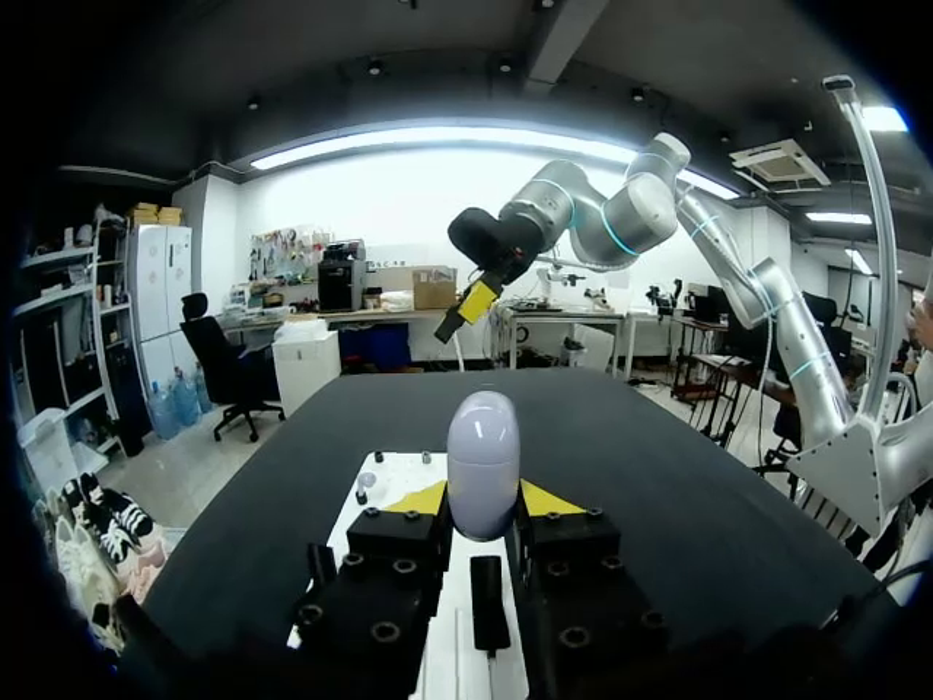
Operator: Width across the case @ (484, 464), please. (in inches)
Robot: Maybe 1.0 in.
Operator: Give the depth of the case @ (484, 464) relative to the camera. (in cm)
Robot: Somewhere near 9.6 cm.
